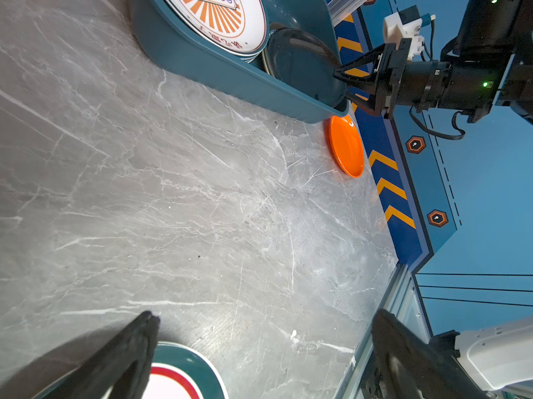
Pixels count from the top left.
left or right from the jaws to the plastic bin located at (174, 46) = left
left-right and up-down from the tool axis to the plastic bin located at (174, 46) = left by 0.080 m, up by 0.110 m
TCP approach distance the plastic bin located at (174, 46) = 0.179 m
